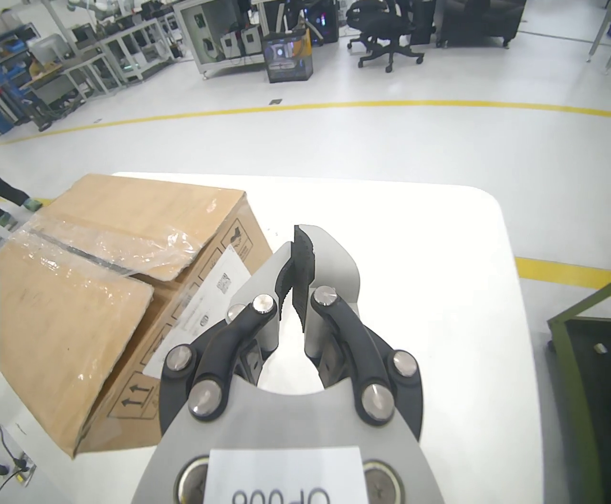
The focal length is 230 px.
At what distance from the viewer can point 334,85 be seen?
7.312ft

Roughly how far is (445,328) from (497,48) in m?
3.588

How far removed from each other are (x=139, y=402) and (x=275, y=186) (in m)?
0.414

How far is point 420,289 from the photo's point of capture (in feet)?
1.007

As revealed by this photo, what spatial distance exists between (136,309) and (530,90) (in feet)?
9.189

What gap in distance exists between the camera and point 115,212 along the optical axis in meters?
0.252

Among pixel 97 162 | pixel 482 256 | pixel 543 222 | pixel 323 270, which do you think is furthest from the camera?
pixel 97 162

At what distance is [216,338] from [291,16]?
3.466m

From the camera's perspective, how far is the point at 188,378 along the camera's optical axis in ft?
0.216

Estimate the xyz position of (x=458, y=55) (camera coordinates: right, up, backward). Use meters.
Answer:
(1.714, 1.992, -2.217)

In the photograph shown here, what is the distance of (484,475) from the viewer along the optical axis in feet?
0.614

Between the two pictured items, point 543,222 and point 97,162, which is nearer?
point 543,222

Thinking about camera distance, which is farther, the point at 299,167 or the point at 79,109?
the point at 79,109

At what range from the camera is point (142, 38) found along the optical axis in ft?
12.457

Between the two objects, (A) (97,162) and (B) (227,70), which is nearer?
(A) (97,162)

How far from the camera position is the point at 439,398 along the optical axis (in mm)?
233

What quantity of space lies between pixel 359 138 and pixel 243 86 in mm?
1863

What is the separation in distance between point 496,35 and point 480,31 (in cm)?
17.6

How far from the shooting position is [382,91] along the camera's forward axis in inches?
77.84

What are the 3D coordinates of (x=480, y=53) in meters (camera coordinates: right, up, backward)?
(1.950, 2.019, -2.179)

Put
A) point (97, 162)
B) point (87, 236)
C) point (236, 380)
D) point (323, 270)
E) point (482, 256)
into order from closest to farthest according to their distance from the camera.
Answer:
point (236, 380) < point (323, 270) < point (87, 236) < point (482, 256) < point (97, 162)

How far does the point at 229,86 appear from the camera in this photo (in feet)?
8.964

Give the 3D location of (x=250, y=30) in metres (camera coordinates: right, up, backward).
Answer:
(-0.556, 2.545, -2.588)
